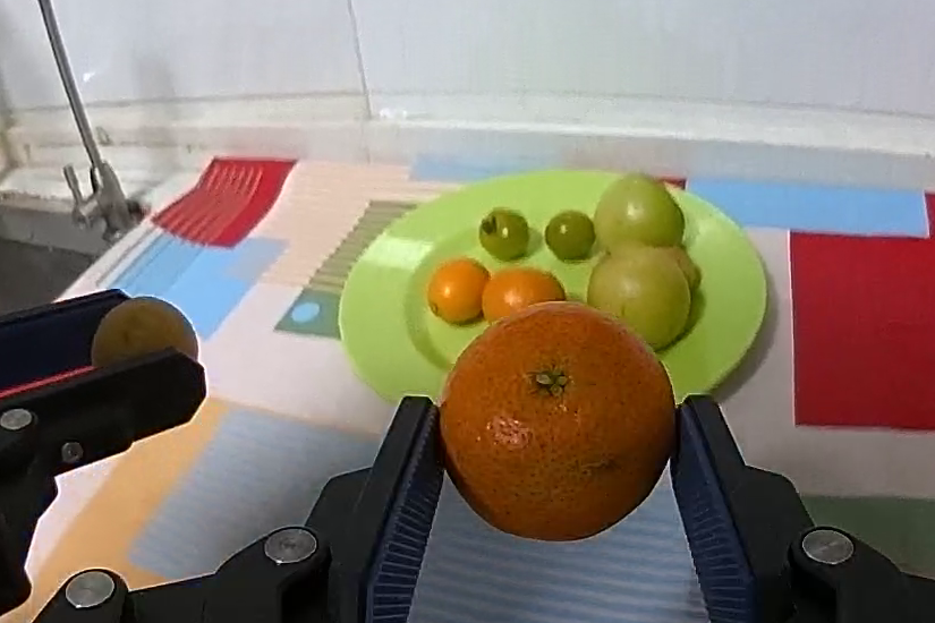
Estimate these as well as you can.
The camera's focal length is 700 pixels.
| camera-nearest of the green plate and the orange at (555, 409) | the orange |
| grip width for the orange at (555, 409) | 3.9 centimeters |
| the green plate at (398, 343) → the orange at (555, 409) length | 24.3 centimeters |
